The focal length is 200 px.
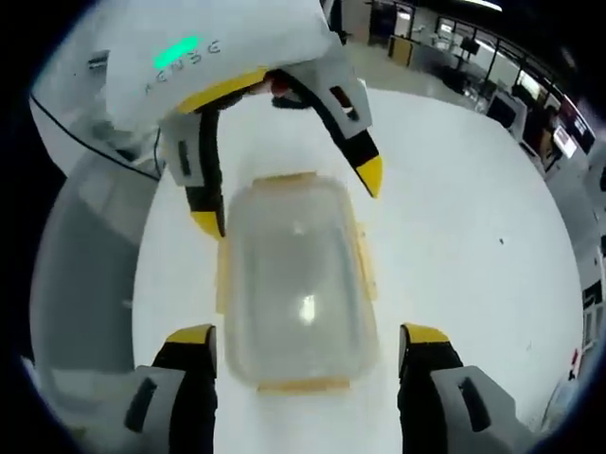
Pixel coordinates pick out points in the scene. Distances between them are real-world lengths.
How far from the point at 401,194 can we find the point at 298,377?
0.878ft

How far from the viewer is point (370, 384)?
155mm

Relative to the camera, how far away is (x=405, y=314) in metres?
0.19

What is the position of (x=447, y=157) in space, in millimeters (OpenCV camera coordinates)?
(283, -150, 307)

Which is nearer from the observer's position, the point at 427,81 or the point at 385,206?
the point at 385,206

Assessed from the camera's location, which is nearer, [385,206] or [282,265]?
[282,265]

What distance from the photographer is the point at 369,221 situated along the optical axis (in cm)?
24.2

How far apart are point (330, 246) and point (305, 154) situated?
161 millimetres

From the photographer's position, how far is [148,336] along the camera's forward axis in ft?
0.57

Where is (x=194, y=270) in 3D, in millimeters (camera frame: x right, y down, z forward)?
(-138, 48, 218)

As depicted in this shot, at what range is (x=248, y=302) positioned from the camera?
20.1 cm

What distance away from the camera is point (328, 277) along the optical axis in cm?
21.2

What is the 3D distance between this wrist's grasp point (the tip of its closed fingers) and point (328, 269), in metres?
0.09

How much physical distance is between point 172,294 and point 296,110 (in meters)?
0.41

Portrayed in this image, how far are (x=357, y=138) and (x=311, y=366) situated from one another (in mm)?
202

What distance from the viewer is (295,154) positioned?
0.993 feet

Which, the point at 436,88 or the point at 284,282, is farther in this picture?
the point at 436,88

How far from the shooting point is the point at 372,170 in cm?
12.9

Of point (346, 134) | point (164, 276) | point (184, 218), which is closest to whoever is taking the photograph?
point (346, 134)

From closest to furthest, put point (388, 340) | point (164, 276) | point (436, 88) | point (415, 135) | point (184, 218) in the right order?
point (388, 340) → point (164, 276) → point (184, 218) → point (415, 135) → point (436, 88)

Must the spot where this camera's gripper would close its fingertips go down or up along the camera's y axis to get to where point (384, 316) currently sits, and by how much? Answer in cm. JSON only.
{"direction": "down", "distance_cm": 3.4}

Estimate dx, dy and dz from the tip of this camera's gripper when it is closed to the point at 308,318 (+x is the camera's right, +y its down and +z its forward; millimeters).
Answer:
(-9, 33, 65)

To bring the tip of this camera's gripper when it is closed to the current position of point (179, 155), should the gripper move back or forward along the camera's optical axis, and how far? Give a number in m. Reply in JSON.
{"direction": "back", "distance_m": 0.031}

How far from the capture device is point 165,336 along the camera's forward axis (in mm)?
178

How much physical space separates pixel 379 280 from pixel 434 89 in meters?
3.75

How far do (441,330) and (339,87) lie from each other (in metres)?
0.25

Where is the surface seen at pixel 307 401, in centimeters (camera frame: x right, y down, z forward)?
(0.1, 17.2, 14.9)
